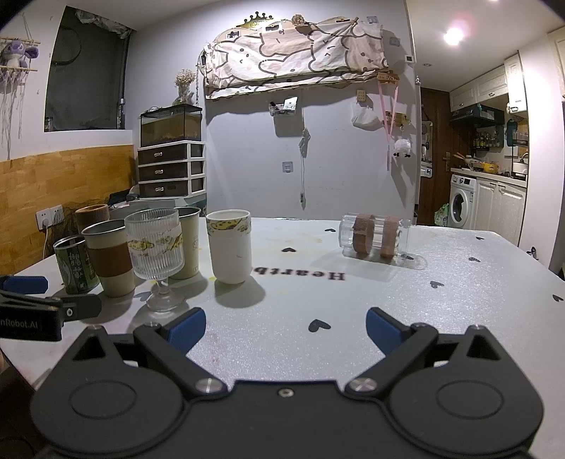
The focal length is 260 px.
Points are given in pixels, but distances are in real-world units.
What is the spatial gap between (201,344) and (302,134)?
3.777ft

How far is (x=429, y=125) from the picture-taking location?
107.02 inches

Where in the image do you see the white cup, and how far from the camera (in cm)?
[230,247], 34.2 cm

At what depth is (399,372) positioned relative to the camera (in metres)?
0.058

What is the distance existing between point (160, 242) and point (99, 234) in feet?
0.342

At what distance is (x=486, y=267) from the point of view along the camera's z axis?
39.4 centimetres

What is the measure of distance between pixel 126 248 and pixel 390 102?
1.212 m

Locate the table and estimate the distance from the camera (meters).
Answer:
[459, 300], 0.301 meters

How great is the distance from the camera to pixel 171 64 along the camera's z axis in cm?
116.5

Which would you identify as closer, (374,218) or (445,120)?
(374,218)

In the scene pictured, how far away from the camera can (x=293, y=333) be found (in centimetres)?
26.6

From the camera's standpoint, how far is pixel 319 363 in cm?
22.0

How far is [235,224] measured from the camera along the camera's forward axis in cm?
33.2

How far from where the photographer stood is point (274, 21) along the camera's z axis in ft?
3.271

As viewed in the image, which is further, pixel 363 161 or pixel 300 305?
pixel 363 161

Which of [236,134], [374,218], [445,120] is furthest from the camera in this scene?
[445,120]

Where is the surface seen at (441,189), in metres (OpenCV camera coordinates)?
(1.954, -0.716, 2.910)

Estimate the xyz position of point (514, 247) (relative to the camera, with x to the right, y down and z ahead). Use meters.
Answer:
(0.572, 0.005, 0.482)

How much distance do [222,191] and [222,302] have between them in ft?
3.713
